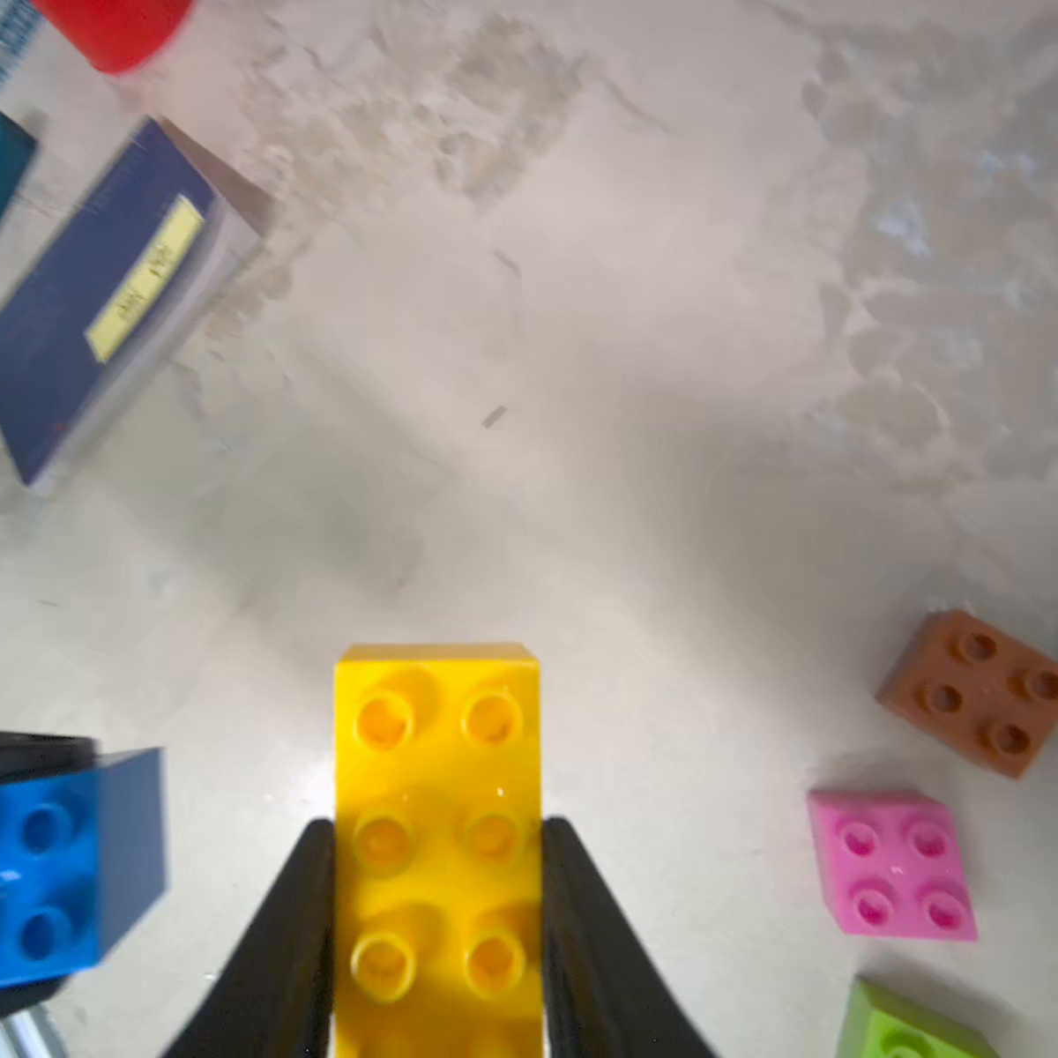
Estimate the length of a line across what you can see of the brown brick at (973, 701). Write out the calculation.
Actual size ≈ 3.4 cm
Edges: (946, 744), (1014, 637)
Size in the image = √((1014 − 946)² + (744 − 637)²) = 127 px
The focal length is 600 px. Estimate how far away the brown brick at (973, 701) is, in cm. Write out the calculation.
Depth = focal length × actual size ÷ size in the image = 600 × 3.4 ÷ 127 = 16.1 cm
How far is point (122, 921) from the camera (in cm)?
12.1
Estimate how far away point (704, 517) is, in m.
0.219
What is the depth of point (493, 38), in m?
0.295
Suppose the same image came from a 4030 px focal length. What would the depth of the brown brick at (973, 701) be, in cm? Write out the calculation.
Depth = focal length × actual size ÷ size in the image = 4030 × 3.4 ÷ 127 = 107.9 cm
